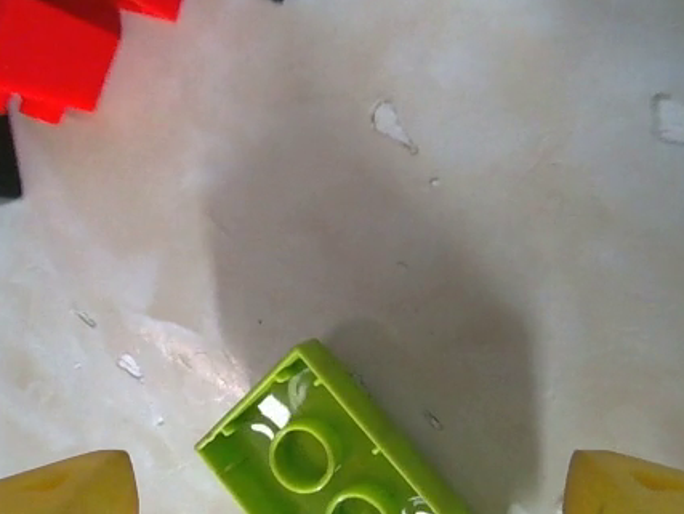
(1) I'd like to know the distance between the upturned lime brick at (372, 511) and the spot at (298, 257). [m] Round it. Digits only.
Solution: 0.05
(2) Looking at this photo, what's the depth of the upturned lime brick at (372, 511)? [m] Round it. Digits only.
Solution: 0.12
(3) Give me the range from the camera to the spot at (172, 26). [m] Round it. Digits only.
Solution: 0.14
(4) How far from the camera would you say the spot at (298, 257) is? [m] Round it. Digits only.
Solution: 0.13
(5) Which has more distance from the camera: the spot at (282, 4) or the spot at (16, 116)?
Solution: spot at (16, 116)
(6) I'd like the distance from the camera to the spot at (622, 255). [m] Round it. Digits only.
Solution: 0.11
